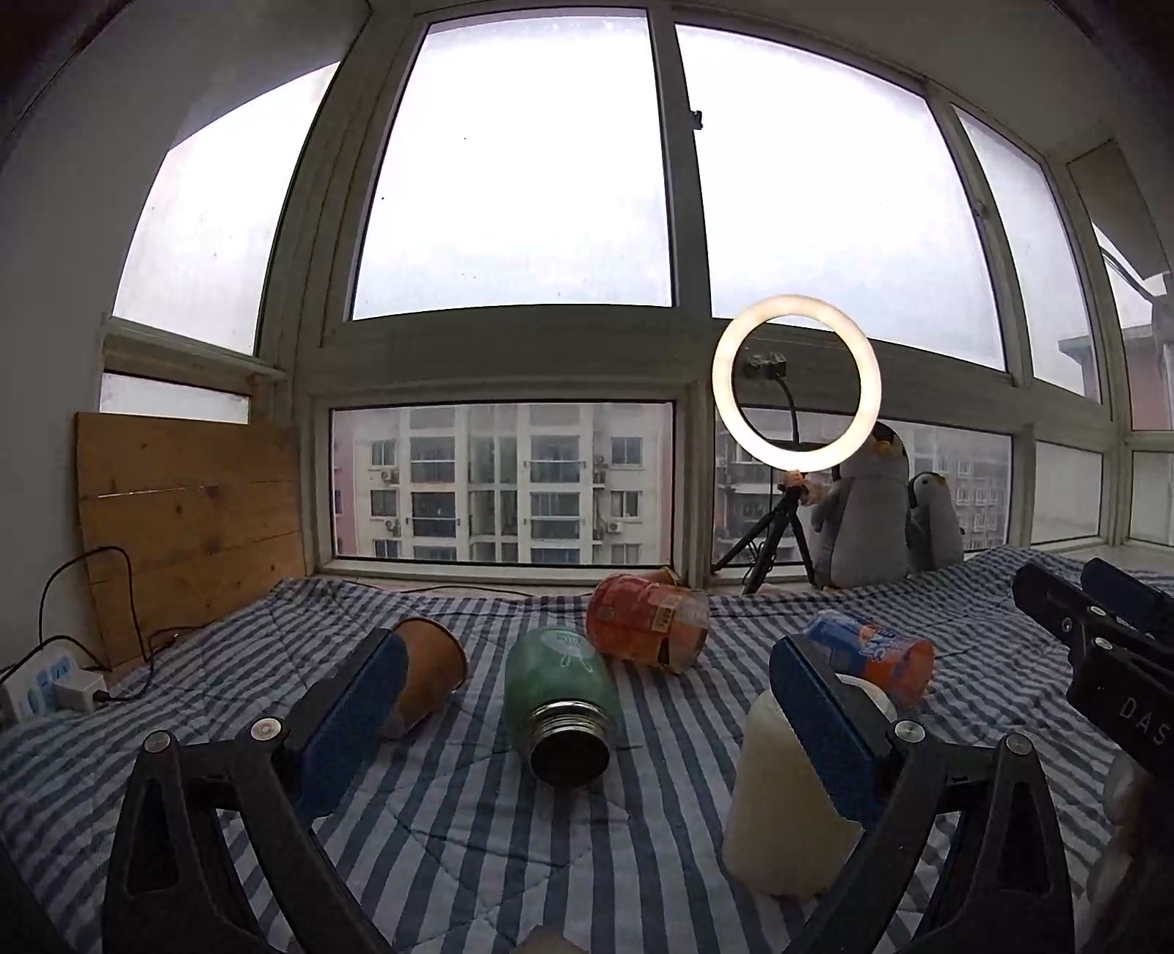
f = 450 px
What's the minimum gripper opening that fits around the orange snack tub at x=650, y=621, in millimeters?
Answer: 81 mm
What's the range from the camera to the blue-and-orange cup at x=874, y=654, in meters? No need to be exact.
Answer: 0.30 m
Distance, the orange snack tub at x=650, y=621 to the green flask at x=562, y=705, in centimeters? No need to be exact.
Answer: 17 cm
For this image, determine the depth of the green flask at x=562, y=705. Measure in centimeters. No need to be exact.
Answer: 25 cm
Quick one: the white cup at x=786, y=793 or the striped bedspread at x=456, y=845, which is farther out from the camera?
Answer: the striped bedspread
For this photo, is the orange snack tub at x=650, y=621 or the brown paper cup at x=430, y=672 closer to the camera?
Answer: the brown paper cup
